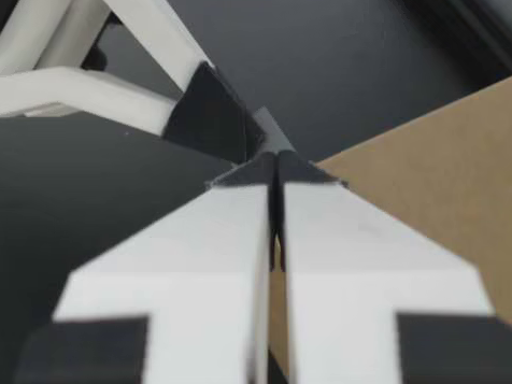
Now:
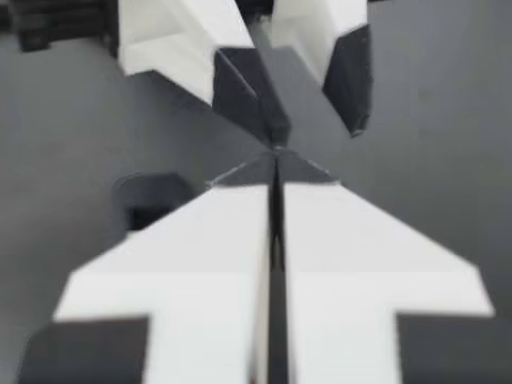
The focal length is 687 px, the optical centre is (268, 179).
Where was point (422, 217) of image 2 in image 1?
[41, 150]
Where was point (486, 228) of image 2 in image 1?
[119, 144]
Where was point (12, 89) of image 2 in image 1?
out of view
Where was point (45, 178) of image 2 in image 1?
out of view
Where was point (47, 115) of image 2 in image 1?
out of view
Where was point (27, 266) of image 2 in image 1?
out of view
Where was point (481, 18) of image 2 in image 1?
out of view
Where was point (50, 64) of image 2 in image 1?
out of view
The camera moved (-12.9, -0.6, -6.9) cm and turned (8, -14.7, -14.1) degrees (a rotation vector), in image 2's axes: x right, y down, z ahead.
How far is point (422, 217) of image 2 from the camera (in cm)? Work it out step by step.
Match in image 1: (41, 150)
Lens distortion: small
Without the rotation = (41, 150) rotated by (-8, 14.7, 14.1) degrees = (225, 214)
Shift in x = 225 - 422 = -197 px
Pixels from centre = 225 - 268 = -43 px
Depth = (focal length × move right - pixels from centre × move ahead) / shift = (687 × (-12.9) - (-43) × (-6.9)) / (-197) = (-8862.3 - 296.7) / (-197) = -9159 / (-197) = 46.5 cm
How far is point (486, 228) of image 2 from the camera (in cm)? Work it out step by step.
Match in image 1: (119, 144)
Lens distortion: small
Without the rotation = (119, 144) rotated by (-8, 14.7, 14.1) degrees = (297, 226)
Shift in x = 297 - 486 = -189 px
Pixels from centre = 297 - 268 = 29 px
Depth = (focal length × move right - pixels from centre × move ahead) / shift = (687 × (-12.9) - 29 × (-6.9)) / (-189) = (-8862.3 - (-200.1)) / (-189) = -8662.2 / (-189) = 45.8 cm
